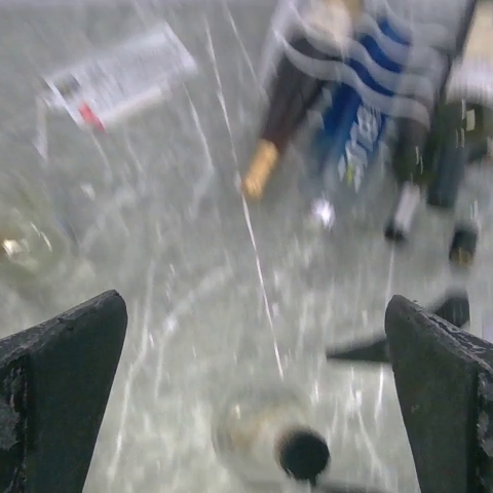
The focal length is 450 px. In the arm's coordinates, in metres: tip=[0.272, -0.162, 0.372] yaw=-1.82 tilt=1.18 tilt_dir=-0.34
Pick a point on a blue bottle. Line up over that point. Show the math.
Blue bottle: pixel (348, 139)
Going straight down, the gripper lands at: (198, 355)
Gap right in the image ≈ 0.155 m
Gap up in the image ≈ 0.244 m
Image right, in the arm's axes = (cos(yaw), sin(yaw)) = (cos(-1.82), sin(-1.82)) = (-0.247, -0.969)
Image up, in the arm's axes = (-sin(yaw), cos(yaw)) = (0.969, -0.247)
Move = gap right × image right + gap up × image up = 0.155 × (-0.247, -0.969) + 0.244 × (0.969, -0.247) = (0.198, -0.210) m
Target = tip + move = (0.272, -0.162) + (0.198, -0.210) = (0.470, -0.372) m
Distance to move = √(0.198² + (-0.210)²) = 0.289 m
Lined up already (within 0.02 m)? 0.289 ≥ 0.02, so no
